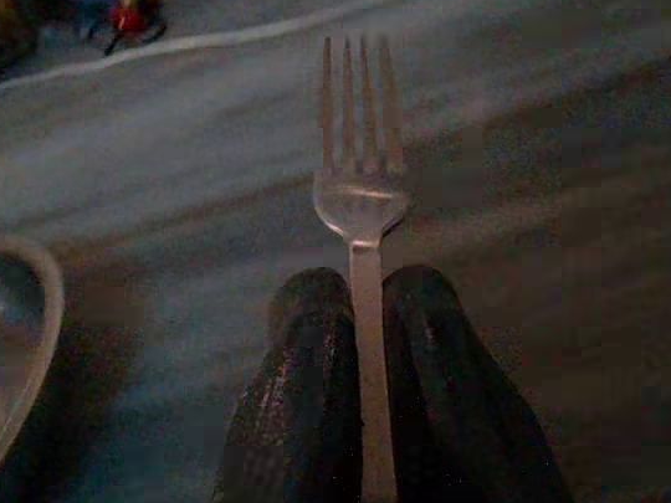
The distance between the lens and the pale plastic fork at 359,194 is 13 centimetres.
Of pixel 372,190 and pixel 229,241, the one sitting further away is pixel 229,241.
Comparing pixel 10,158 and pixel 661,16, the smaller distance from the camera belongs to pixel 661,16.
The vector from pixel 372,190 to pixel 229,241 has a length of 7 centimetres.
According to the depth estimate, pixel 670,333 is 11 centimetres from the camera.
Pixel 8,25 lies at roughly 39 centimetres from the camera.
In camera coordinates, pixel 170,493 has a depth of 12 centimetres.
